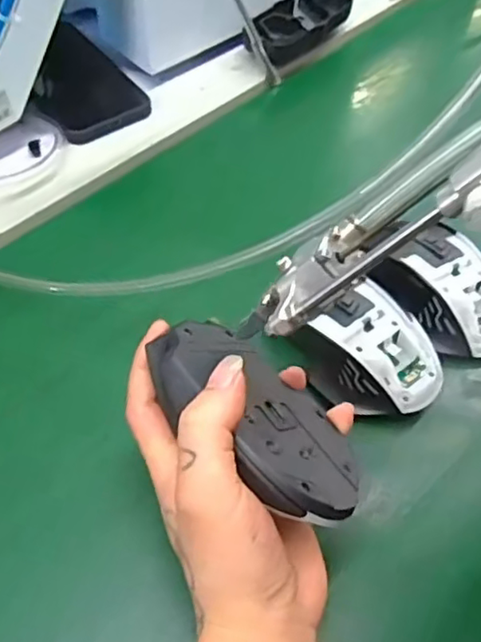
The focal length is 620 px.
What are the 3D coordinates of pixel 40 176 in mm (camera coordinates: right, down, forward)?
(-156, -106, 486)

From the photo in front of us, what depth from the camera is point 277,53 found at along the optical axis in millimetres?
570

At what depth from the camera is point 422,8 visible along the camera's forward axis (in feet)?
2.23

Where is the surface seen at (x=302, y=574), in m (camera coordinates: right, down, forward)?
(0.026, 0.112, 0.261)

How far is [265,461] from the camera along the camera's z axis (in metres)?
0.24

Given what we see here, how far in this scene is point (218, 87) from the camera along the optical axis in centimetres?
57.6

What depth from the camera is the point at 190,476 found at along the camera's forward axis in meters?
0.23

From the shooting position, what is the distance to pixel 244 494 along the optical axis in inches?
9.16

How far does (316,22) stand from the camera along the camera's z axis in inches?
24.22

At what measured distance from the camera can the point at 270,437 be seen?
0.845 ft

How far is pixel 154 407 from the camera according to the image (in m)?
0.29

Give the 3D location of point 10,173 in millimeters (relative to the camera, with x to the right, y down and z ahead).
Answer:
(-181, -110, 493)
